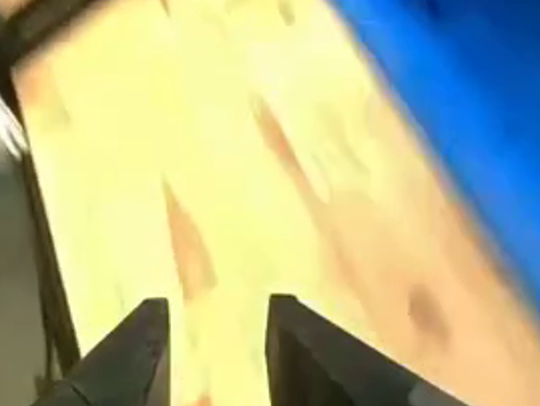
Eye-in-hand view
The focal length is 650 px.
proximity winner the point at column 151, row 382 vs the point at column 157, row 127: the point at column 151, row 382
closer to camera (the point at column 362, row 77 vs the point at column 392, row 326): the point at column 392, row 326
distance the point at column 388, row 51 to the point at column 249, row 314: 254 mm
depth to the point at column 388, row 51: 255 mm
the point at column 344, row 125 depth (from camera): 491 mm
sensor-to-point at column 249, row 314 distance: 462 mm
